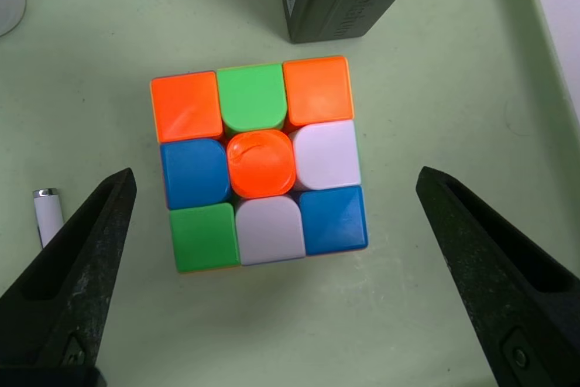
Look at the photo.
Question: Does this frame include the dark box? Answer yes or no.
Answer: yes

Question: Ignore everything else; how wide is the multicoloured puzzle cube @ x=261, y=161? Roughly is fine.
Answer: 0.05 m

